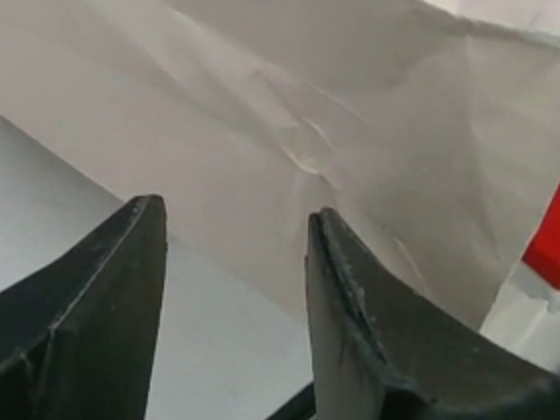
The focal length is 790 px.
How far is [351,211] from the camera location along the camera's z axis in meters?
0.150

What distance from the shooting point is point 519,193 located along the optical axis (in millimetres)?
119

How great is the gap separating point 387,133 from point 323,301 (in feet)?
0.108

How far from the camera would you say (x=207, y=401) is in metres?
0.355

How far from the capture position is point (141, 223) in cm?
12.9

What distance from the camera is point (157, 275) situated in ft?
0.471

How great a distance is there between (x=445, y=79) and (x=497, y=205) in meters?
0.022

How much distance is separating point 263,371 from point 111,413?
0.880 ft

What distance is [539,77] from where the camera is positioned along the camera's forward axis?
0.339 ft

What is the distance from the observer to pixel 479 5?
0.104 meters

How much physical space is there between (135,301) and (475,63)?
2.41 inches

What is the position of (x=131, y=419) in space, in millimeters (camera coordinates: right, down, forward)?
(-23, 31, 122)

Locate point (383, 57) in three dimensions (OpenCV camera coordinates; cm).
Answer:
(1.6, -2.3, 11.9)

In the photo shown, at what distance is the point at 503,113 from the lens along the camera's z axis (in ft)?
0.365

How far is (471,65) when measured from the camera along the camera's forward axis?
109 millimetres

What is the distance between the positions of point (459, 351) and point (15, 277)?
10.68 inches

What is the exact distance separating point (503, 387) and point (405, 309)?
0.025 m

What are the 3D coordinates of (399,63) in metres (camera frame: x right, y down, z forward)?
(0.018, -0.022, 0.118)
